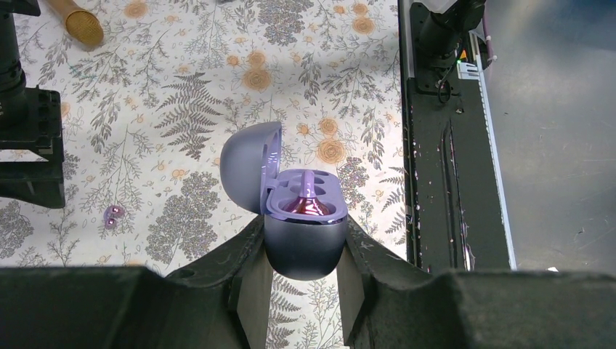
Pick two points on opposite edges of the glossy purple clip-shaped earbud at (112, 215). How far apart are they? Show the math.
Physical span ≈ 3.1 cm
Edge pixels: (104, 226), (119, 206)
Apparent span = √((119 − 104)² + (226 − 206)²) = 25 px
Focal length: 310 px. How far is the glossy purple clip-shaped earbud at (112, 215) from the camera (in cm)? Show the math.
Depth = focal length × physical span ÷ apparent span = 310 × 3.1 ÷ 25 = 38.4 cm
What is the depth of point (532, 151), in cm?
47.5
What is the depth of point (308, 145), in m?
0.464
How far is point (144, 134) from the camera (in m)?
0.458
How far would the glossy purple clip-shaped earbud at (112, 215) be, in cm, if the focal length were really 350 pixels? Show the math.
Depth = focal length × physical span ÷ apparent span = 350 × 3.1 ÷ 25 = 43.4 cm
